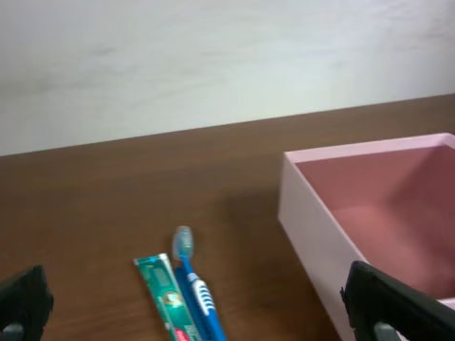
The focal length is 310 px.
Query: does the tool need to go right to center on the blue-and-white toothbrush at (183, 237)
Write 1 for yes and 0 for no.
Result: 0
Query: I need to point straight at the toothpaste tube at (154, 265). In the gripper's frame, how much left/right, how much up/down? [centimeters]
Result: 4.6 left and 15.2 down
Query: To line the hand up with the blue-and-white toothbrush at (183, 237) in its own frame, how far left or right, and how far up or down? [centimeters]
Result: 1.8 left and 13.6 down
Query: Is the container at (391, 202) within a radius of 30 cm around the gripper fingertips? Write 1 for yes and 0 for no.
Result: 0
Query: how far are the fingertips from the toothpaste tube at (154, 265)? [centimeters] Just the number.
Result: 23.1
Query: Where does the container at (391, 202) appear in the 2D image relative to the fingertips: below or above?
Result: above
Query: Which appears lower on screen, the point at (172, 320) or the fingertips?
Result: the point at (172, 320)
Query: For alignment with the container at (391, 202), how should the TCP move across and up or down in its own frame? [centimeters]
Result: 24.4 right and 13.4 down
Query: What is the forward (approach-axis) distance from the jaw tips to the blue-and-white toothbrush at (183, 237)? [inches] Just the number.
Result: 7.6
